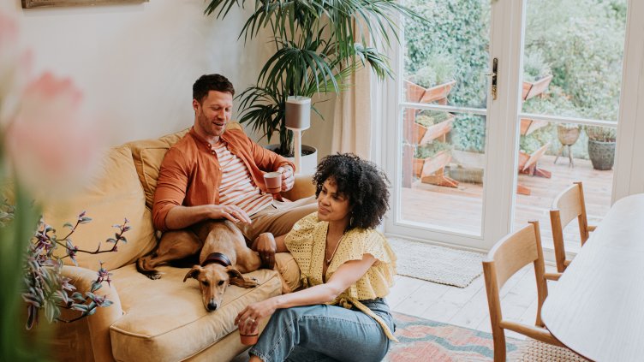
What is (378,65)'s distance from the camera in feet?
12.1

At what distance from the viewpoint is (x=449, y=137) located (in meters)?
4.13

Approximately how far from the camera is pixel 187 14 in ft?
11.9

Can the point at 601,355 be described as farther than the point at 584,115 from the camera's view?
No

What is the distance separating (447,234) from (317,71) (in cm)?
135

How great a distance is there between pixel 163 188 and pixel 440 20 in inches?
76.2

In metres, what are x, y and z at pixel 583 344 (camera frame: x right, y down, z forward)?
(0.58, 0.36, 1.55)

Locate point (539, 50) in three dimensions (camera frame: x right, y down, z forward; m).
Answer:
(1.15, -0.69, 3.71)

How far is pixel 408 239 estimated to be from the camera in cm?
437

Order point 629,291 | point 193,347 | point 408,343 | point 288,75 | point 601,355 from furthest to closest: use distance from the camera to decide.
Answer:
point 288,75
point 408,343
point 193,347
point 629,291
point 601,355

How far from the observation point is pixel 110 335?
2.30 metres

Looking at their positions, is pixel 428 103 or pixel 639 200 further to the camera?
pixel 428 103

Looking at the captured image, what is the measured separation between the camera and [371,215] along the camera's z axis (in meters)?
2.48

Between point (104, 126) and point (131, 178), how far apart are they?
268 centimetres

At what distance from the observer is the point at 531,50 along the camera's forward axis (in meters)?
3.73

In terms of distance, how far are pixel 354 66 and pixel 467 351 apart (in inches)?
66.2

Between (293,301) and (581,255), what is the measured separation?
91cm

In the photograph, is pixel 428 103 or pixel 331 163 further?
pixel 428 103

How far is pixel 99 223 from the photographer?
2.62 meters

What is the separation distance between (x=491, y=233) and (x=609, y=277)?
2196 mm

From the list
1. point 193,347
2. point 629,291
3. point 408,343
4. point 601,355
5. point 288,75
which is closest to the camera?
point 601,355

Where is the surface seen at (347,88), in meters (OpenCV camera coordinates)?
(0.15, -0.54, 4.07)

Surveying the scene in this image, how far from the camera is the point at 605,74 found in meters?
3.58
